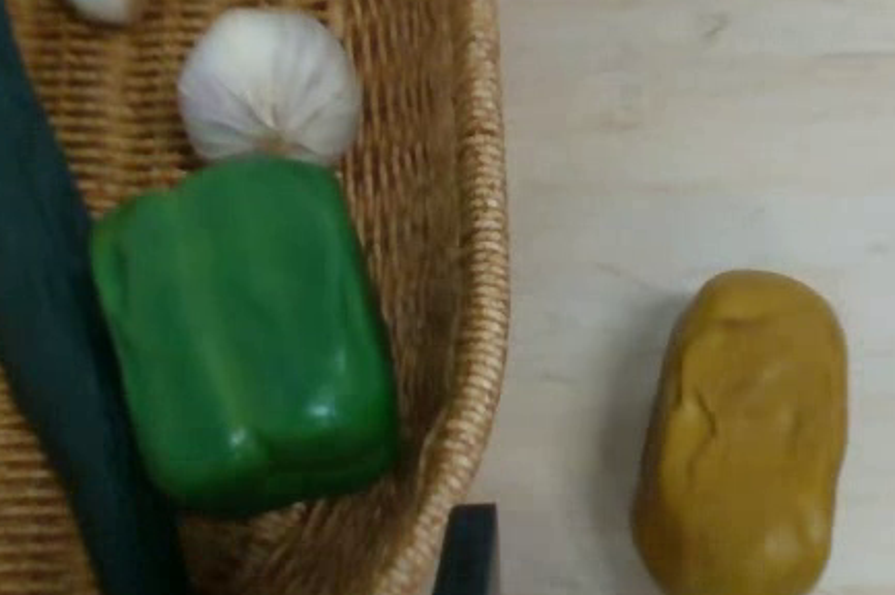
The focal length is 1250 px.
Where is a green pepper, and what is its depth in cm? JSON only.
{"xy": [247, 331], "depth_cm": 29.2}
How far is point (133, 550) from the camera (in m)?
0.31
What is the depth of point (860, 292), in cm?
38.0
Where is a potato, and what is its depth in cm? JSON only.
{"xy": [743, 441], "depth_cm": 31.0}
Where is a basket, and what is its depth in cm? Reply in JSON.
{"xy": [453, 209], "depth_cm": 32.6}
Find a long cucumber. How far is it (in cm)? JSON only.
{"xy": [29, 294], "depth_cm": 31.5}
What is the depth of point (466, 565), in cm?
16.1
